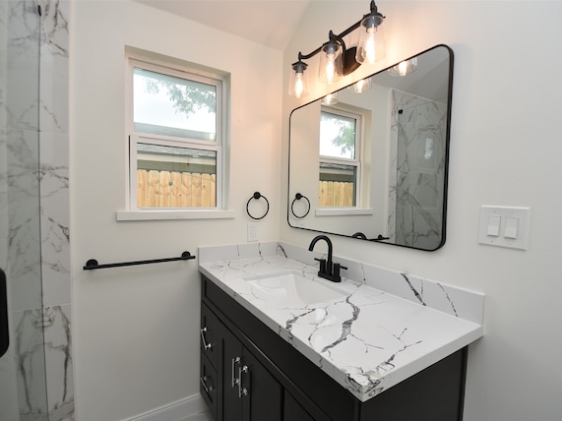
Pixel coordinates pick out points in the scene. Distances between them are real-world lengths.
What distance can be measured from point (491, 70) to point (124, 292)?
1.87 m

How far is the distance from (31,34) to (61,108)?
0.31 meters

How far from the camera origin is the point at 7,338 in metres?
0.82

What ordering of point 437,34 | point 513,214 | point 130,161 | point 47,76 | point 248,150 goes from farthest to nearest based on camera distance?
point 248,150
point 130,161
point 47,76
point 437,34
point 513,214

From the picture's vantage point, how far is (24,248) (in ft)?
3.69

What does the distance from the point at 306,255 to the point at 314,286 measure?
312mm

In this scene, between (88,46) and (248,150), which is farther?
(248,150)

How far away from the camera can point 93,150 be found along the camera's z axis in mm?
1352

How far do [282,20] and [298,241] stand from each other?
4.53 feet

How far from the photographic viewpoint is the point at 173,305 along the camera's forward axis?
5.29 feet

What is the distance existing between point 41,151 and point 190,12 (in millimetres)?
1066

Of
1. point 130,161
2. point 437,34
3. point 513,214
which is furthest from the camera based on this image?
point 130,161

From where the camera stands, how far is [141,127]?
156 centimetres

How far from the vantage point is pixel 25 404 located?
1.12 metres

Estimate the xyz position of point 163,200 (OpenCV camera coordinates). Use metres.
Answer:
(-0.70, -0.06, 1.61)

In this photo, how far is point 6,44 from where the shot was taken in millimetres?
1023

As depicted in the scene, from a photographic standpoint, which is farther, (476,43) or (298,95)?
(298,95)

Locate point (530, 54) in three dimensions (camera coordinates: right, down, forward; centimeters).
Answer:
(73, -45, 81)

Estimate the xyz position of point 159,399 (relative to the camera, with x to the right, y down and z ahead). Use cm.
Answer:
(-71, 112, 160)

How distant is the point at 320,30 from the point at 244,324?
160 cm

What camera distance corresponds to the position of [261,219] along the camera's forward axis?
1871 mm

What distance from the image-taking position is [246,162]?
69.9 inches

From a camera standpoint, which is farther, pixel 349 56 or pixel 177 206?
pixel 177 206
